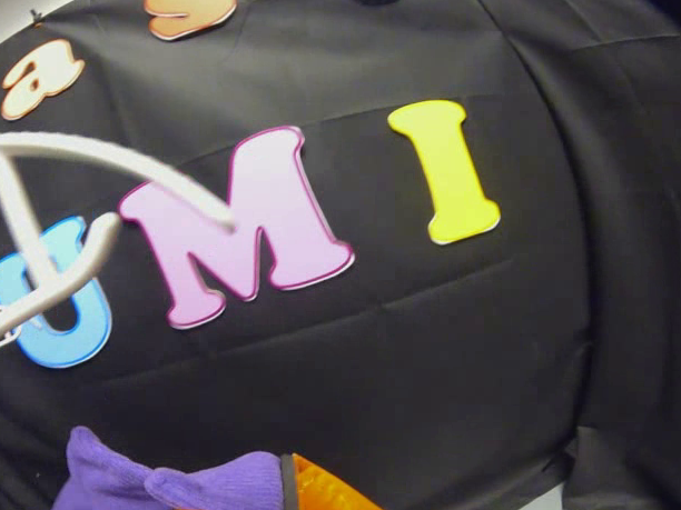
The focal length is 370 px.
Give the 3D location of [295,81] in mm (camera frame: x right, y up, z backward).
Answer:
(-65, 364, -578)

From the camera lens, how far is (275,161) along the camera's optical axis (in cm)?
55.2

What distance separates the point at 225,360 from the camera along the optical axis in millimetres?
547

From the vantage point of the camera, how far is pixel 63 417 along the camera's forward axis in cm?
50.7

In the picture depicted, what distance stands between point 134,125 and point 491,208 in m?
0.663

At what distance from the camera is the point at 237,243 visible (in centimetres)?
54.9

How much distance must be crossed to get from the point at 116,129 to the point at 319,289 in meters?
0.505

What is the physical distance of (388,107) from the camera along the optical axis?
579 mm

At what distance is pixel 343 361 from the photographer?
0.573 meters

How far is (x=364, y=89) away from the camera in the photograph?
1.911 feet

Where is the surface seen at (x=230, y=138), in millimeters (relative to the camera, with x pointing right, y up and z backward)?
(-176, 231, -558)

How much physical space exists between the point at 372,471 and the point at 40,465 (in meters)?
0.830

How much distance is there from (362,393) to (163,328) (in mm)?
374

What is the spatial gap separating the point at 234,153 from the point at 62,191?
34.8 cm

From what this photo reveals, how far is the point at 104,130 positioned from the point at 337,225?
48.4cm

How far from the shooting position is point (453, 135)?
0.585 meters

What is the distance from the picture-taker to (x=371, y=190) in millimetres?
570

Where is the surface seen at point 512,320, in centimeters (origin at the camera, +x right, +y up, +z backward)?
(33.3, -12.8, -61.3)
